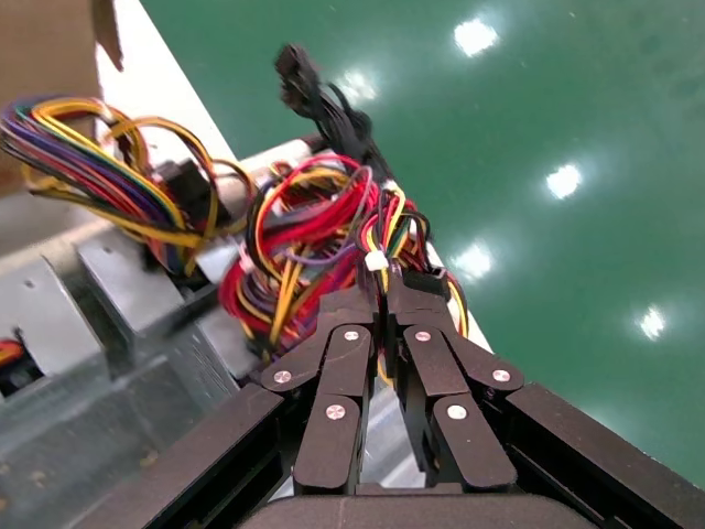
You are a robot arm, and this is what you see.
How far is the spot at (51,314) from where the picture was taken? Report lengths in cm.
25.8 cm.
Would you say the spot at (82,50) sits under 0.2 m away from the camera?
No.
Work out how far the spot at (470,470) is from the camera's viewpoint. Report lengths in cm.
7.6 cm.
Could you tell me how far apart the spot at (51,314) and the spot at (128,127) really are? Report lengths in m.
0.111 m.
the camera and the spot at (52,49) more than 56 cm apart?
No.
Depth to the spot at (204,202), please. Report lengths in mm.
258 mm.
